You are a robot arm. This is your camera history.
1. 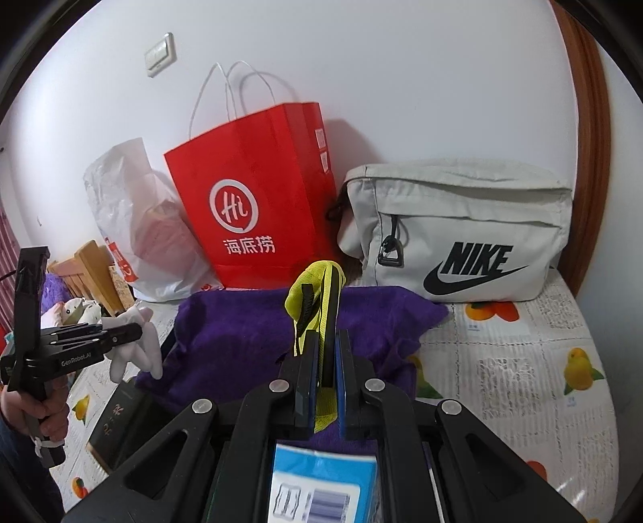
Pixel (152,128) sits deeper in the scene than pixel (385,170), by 12 cm.
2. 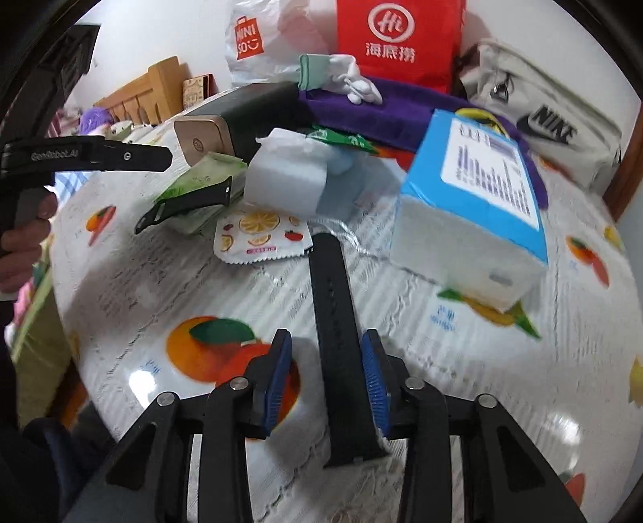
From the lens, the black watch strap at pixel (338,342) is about 12 cm away.
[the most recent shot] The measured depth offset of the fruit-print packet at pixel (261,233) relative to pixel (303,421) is 6 cm.
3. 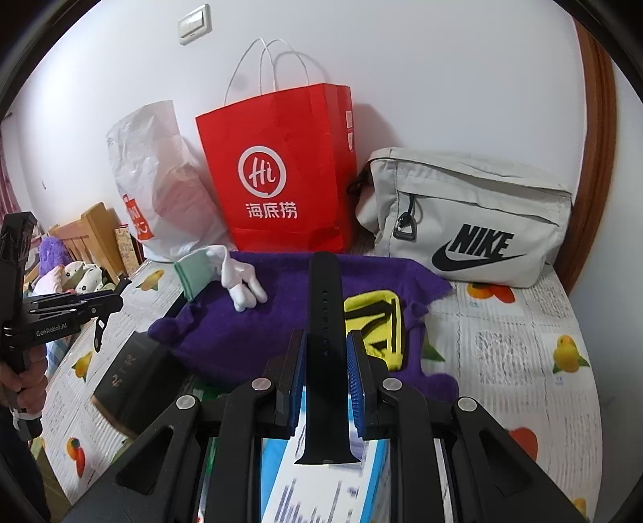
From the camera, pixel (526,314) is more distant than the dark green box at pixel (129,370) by 7 cm.
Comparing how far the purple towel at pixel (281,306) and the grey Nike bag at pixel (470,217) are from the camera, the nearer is the grey Nike bag.
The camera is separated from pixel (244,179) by 36 cm.
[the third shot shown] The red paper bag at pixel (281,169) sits 33 cm from the camera.
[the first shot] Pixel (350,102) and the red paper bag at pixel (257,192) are 20 cm apart.
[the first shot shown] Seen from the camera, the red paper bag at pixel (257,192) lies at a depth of 30 cm.
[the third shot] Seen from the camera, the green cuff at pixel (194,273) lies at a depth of 34 cm.
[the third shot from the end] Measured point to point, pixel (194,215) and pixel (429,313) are 38 cm apart.
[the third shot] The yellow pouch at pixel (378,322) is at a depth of 26 cm.
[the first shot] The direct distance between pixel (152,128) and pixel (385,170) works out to 53 cm.
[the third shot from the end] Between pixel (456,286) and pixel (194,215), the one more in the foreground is pixel (456,286).
